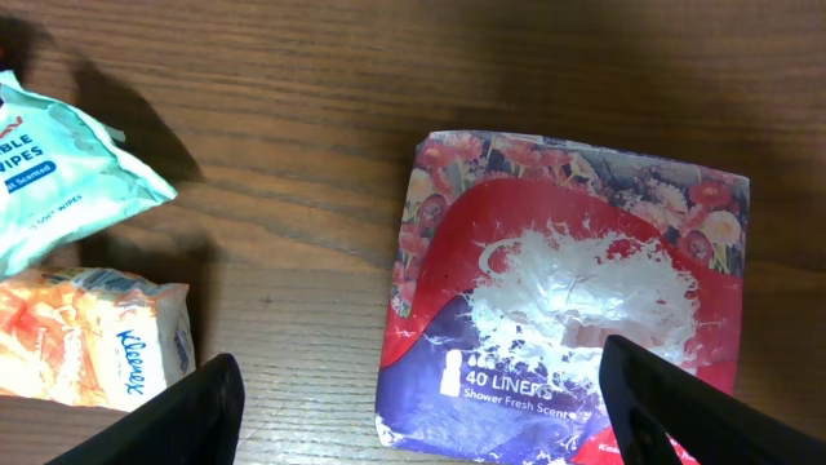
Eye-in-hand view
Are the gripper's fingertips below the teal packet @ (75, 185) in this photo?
yes
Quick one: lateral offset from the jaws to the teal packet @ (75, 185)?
13.7 cm to the left
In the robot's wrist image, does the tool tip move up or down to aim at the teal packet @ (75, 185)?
up
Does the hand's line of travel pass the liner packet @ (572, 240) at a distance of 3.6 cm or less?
no
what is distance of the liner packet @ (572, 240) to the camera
about 14.8 cm
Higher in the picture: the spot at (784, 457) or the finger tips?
the finger tips
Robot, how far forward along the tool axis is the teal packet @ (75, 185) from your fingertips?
about 8.9 cm
